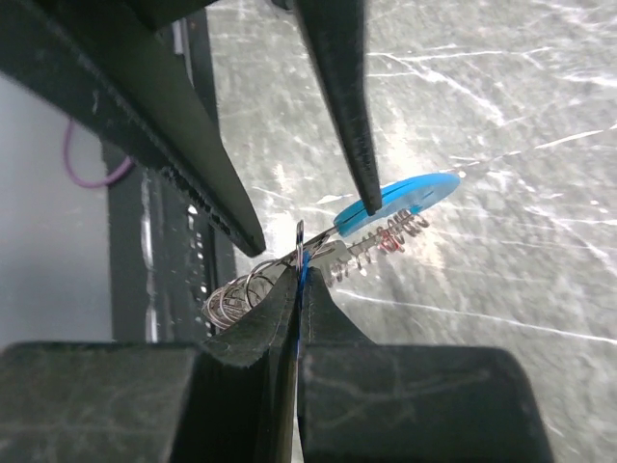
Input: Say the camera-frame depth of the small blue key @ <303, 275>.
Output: 13.4 cm
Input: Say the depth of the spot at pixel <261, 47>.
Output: 49.2 cm
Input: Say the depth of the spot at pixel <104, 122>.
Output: 7.9 cm
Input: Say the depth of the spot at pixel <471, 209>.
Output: 37.8 cm
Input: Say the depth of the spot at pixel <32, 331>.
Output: 44.6 cm
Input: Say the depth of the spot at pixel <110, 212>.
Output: 46.7 cm
